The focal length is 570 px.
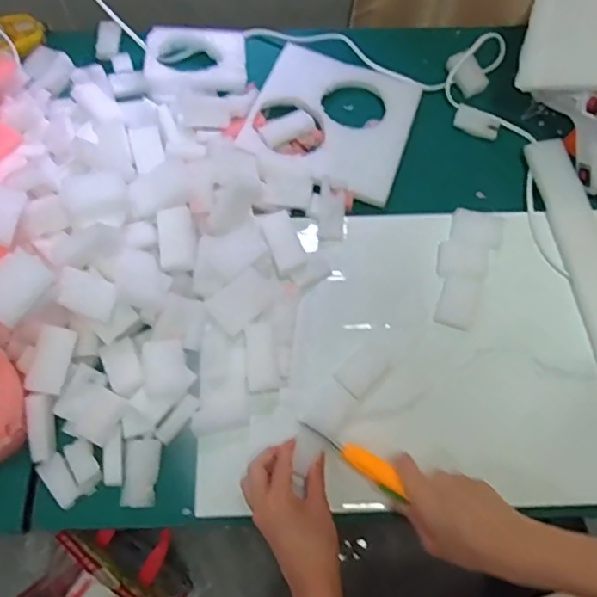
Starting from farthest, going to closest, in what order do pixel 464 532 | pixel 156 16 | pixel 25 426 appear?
1. pixel 156 16
2. pixel 25 426
3. pixel 464 532

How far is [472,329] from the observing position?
0.569 m

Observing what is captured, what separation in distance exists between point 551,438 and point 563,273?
16.9 centimetres

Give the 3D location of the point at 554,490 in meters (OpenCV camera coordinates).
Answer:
(0.229, 0.172, 0.513)

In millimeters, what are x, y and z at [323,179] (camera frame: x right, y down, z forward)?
(27, -126, 604)

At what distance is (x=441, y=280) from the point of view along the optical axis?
1.918 feet

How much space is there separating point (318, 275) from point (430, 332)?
0.125 m

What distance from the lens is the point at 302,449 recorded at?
0.510 meters

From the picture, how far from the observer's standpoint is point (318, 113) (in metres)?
0.656

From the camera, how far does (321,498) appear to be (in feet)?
1.549

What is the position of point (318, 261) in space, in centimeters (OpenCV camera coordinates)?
(2.0, -3.6, 57.1)

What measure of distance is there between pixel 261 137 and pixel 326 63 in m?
0.148

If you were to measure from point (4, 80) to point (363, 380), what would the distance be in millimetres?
519

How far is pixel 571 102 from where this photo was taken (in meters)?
0.602

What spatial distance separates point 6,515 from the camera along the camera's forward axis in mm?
504

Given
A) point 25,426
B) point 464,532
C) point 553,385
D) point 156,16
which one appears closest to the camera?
point 464,532

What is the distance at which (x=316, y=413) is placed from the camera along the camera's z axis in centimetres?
52.6

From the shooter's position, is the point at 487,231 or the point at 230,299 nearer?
the point at 230,299

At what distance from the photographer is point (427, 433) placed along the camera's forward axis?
532 mm

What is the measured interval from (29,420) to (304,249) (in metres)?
0.298

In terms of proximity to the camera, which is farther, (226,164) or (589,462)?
(226,164)

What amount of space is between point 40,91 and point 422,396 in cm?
53.6
